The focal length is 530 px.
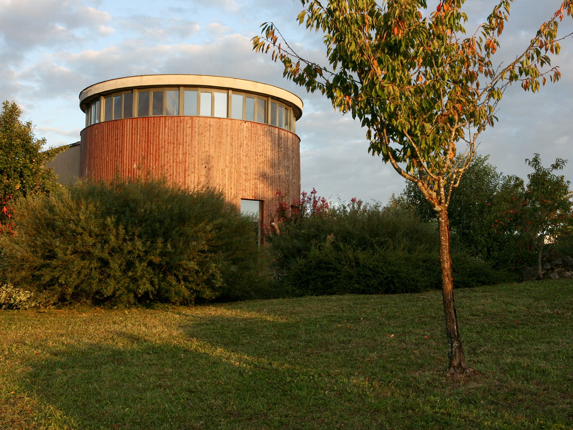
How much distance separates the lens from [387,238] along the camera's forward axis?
15.9 meters

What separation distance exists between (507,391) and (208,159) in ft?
55.7

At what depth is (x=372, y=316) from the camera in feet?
32.3

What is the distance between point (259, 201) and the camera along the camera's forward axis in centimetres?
2190

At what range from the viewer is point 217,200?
1356cm

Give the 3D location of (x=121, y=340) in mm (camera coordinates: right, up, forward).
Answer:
(-2490, -1882, 8020)

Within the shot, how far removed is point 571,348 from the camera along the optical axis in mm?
6566

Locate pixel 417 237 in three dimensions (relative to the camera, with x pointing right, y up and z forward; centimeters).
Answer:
(421, -73, 1700)

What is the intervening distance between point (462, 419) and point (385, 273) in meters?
9.65

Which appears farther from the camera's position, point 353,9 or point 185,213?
point 185,213

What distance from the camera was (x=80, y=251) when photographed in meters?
11.4

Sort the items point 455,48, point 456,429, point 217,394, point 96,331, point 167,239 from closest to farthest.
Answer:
point 456,429 → point 217,394 → point 455,48 → point 96,331 → point 167,239

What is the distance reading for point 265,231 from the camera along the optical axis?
2113cm

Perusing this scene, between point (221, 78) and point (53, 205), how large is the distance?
1069 cm

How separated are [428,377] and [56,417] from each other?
12.0 ft

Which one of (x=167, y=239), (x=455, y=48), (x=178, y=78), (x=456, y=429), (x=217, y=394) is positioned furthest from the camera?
(x=178, y=78)

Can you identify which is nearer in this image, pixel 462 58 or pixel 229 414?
pixel 229 414

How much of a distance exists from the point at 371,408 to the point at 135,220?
8.26 m

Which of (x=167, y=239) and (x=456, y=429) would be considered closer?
(x=456, y=429)

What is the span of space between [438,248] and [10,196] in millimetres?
12917

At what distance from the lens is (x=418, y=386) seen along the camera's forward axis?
538cm

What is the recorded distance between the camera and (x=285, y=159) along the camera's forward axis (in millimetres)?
22860

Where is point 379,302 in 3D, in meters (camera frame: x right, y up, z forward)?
(2.08, -1.94, 11.80)
